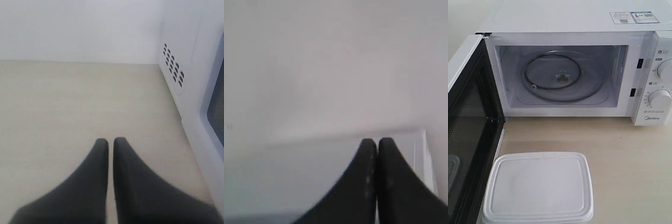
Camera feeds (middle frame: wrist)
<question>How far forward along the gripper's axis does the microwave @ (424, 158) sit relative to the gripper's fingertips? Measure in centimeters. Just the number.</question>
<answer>32.0</answer>
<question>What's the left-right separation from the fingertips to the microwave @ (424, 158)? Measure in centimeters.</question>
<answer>8.2 to the right</answer>
